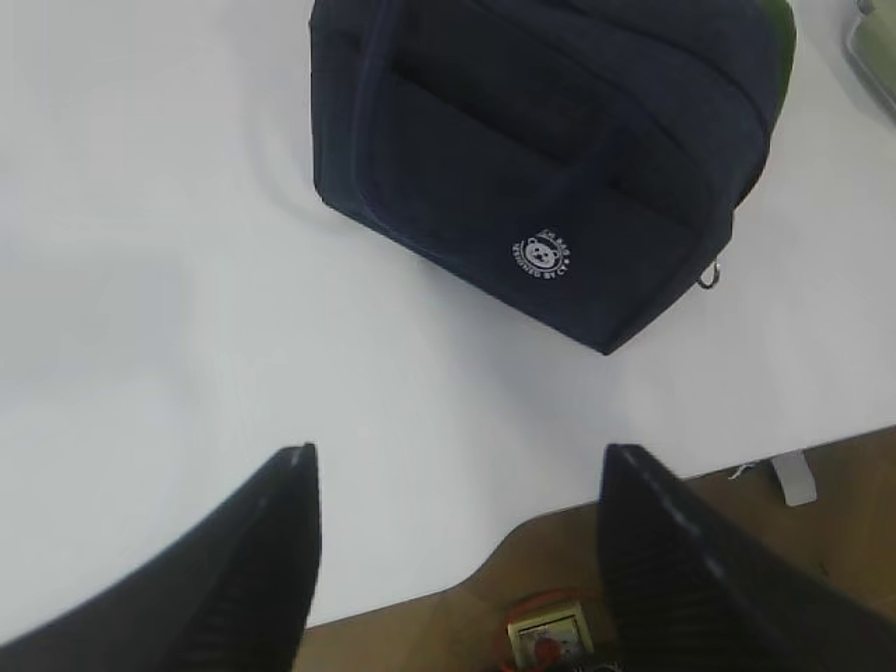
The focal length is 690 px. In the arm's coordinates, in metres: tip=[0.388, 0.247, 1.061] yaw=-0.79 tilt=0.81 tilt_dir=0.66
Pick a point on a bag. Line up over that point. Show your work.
Bag: at (562, 139)
Where the gripper would land: (386, 596)
Error right in the picture ≈ 0.066 m
Error up in the picture ≈ 0.195 m
Picture right, in the arm's axes = (cos(yaw), sin(yaw)) = (cos(-0.79), sin(-0.79)) = (0.704, -0.710)
Picture up, in the arm's axes = (-sin(yaw), cos(yaw)) = (0.710, 0.704)
Move = error right × picture right + error up × picture up = 0.066 × (0.704, -0.710) + 0.195 × (0.710, 0.704) = (0.185, 0.090) m
Target = tip + move = (0.388, 0.247) + (0.185, 0.090) = (0.573, 0.337) m
Length of the move = √(0.185² + 0.090²) = 0.206 m
Lined up to begin with (within 0.02 m)? 0.206 ≥ 0.02, so no
